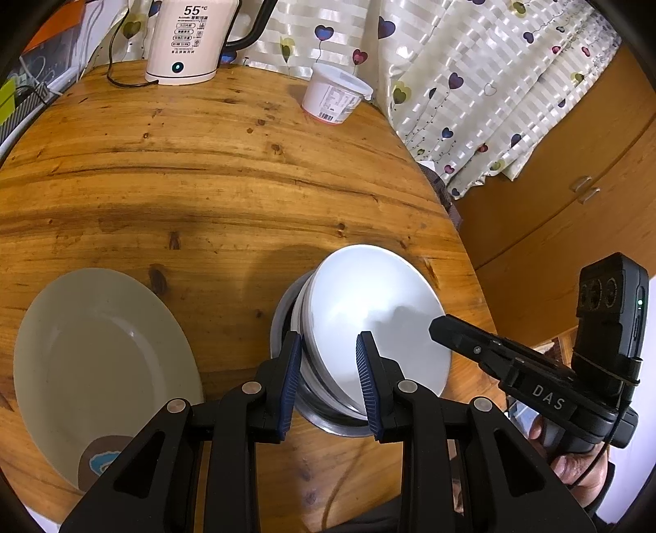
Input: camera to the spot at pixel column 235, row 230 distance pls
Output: approximately 21.7 centimetres
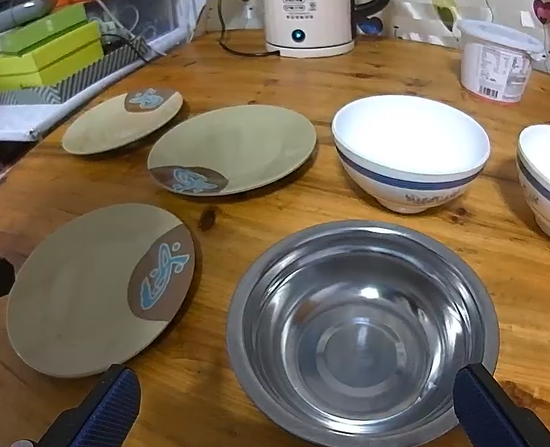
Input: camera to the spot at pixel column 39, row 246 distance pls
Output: approximately 26.9 centimetres
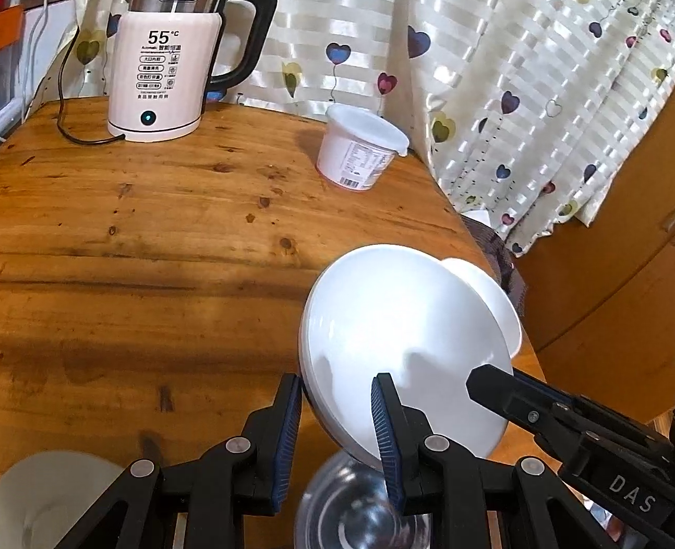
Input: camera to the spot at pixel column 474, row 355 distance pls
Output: approximately 16.4 centimetres
